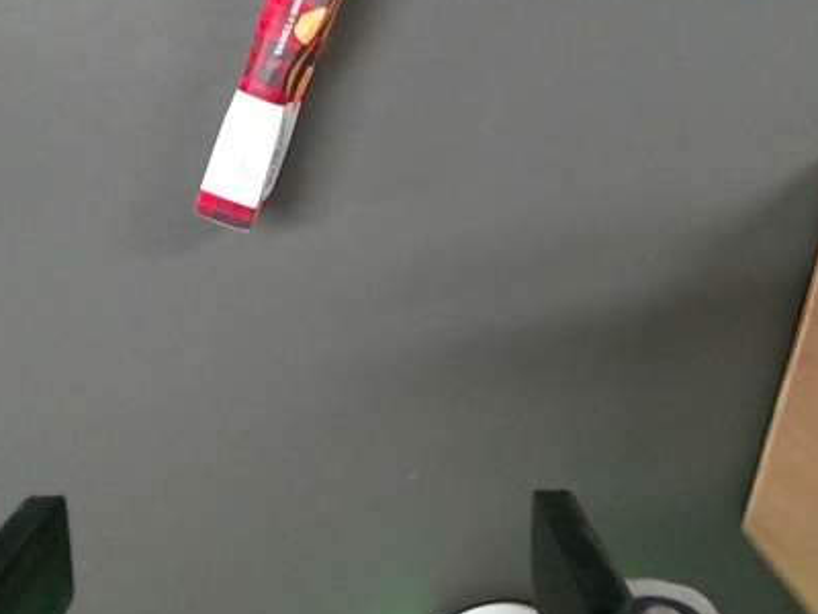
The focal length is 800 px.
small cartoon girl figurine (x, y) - no small cartoon girl figurine visible
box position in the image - (x=275, y=70)
